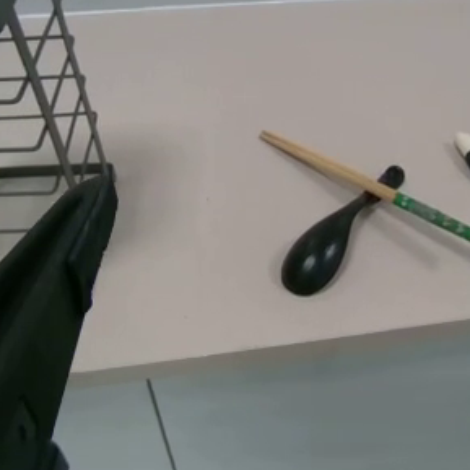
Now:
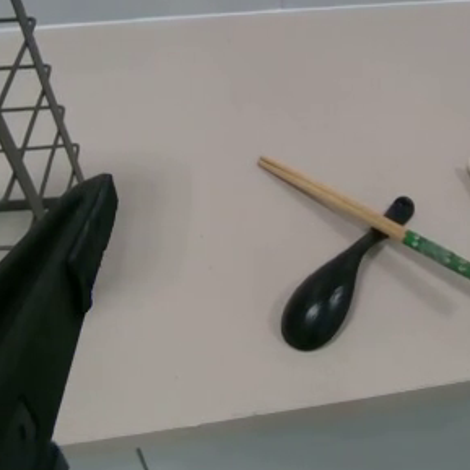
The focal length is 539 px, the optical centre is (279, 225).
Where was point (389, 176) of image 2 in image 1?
[382, 146]
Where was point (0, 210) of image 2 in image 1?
[22, 176]
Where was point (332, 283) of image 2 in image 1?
[327, 238]
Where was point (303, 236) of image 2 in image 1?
[301, 200]
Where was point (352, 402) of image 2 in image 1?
[344, 338]
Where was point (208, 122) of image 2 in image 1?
[214, 101]
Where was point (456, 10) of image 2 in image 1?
[449, 2]
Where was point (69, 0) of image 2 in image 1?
out of view
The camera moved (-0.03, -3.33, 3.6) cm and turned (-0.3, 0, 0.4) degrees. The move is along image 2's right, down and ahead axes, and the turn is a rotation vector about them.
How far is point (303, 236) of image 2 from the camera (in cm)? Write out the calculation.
In image 1: (301, 200)
Lens distortion: small
Without the rotation = (301, 200) rotated by (0.3, 0, -0.4) degrees = (301, 197)
Shift in y = 197 - 236 = -39 px
Pixels from centre = 197 - 225 = -28 px
Depth = (focal length · move down - pixels from centre · move ahead) / shift = (539 · (-3.33) - (-28) · 3.6) / (-39) = (-1794.87 - (-100.8)) / (-39) = -1694.07 / (-39) = 43.4 cm
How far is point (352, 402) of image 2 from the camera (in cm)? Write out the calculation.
In image 1: (344, 338)
Lens distortion: small
Without the rotation = (344, 338) rotated by (0.3, 0, -0.4) degrees = (345, 335)
Shift in y = 335 - 402 = -67 px
Pixels from centre = 335 - 225 = 110 px
Depth = (focal length · move down - pixels from centre · move ahead) / shift = (539 · (-3.33) - 110 · 3.6) / (-67) = (-1794.87 - 396) / (-67) = -2190.87 / (-67) = 32.7 cm
